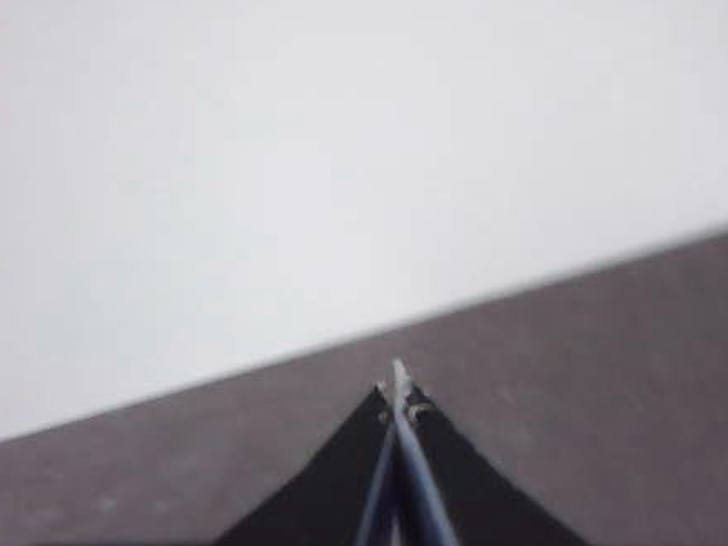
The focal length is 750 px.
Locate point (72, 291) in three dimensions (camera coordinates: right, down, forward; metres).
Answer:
(-0.352, 0.022, 0.931)

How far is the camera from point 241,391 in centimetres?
88.5

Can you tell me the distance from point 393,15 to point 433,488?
71.2 cm

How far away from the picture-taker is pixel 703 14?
70.4cm

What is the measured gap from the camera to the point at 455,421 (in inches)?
26.10

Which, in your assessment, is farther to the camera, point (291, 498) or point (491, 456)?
point (491, 456)

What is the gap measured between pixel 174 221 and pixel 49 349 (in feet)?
0.843

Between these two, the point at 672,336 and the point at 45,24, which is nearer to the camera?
the point at 672,336

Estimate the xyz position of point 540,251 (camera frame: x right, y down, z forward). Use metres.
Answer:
(0.195, -0.024, 0.824)

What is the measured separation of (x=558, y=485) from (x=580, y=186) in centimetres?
35.6

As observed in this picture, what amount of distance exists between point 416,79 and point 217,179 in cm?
24.8

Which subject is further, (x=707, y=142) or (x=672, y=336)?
(x=707, y=142)

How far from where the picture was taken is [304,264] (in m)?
0.873

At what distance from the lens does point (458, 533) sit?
8.3 cm

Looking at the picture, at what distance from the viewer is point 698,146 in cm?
75.4

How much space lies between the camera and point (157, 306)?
923 millimetres

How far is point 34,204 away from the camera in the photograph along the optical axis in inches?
34.99
